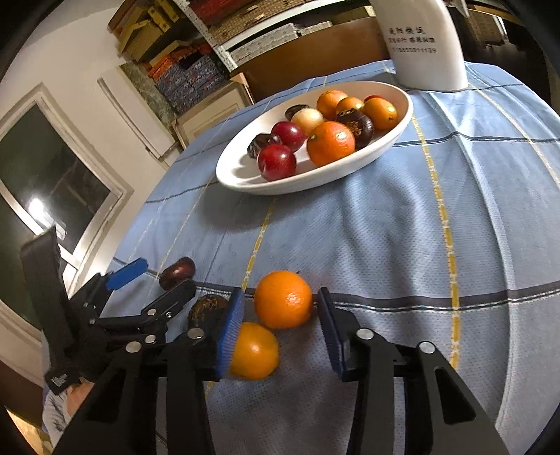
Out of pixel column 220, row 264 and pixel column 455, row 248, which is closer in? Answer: Between pixel column 220, row 264 and pixel column 455, row 248, the one more in the foreground is pixel column 455, row 248.
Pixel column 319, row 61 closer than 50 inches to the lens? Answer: yes
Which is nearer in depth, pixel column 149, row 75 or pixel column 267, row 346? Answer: Of the two, pixel column 149, row 75 and pixel column 267, row 346, the one nearest the camera is pixel column 267, row 346.
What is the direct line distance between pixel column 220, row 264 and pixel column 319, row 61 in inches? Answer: The vector from pixel column 220, row 264 to pixel column 319, row 61 has a length of 43.8 inches.
